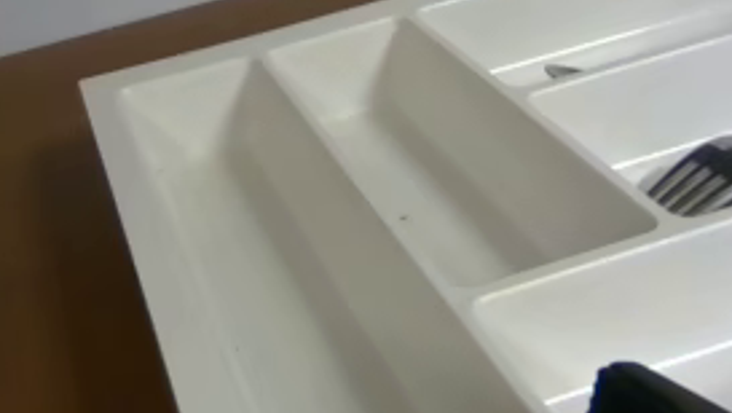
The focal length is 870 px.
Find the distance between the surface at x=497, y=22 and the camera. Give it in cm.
That's 48.4 cm.
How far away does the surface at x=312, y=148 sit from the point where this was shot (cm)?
Somewhere near 38.0 cm.
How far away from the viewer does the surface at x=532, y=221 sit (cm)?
It's roughly 38.5 cm from the lens.
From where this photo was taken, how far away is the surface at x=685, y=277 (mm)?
Depth: 318 mm.
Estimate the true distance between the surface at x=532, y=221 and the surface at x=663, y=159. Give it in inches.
3.3 in or so.
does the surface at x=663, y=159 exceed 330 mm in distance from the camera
yes
